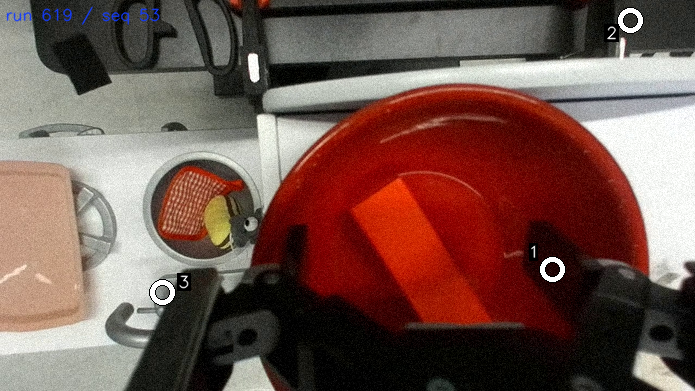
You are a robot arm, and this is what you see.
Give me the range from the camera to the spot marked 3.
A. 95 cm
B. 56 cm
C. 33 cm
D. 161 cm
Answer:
B
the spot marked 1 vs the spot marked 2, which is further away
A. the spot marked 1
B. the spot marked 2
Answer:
B
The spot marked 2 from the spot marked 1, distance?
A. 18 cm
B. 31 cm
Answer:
B
